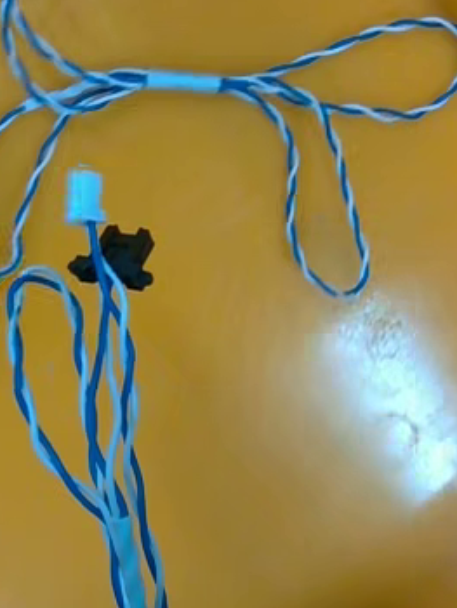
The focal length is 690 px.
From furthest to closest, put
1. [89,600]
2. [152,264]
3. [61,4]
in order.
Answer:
[89,600]
[152,264]
[61,4]

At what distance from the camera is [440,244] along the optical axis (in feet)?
0.694

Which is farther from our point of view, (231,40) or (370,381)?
(370,381)

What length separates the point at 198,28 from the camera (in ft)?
0.601

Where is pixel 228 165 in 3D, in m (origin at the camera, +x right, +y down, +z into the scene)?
(0.000, -0.038, 0.193)

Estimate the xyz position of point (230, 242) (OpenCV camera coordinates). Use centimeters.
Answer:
(0.0, -1.7, 19.8)

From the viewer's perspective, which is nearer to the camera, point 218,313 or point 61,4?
point 61,4

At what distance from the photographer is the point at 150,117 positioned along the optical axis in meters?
0.186

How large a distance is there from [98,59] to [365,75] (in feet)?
0.240

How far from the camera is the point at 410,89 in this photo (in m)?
0.199

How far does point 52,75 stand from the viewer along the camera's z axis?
177mm

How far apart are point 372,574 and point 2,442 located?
5.18 inches

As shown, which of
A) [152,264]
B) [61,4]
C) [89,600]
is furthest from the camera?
[89,600]

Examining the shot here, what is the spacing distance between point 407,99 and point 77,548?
16.6 centimetres

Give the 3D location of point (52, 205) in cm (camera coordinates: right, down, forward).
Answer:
(-4.8, -2.7, 18.5)

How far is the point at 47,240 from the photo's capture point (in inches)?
7.37

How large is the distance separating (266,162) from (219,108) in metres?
0.020

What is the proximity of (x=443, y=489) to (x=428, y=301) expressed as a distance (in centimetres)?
6.5

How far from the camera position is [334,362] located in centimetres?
21.3

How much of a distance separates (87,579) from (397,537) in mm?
103

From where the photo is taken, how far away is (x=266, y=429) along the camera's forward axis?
214 millimetres

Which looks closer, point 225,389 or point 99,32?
point 99,32

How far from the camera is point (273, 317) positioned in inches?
8.11
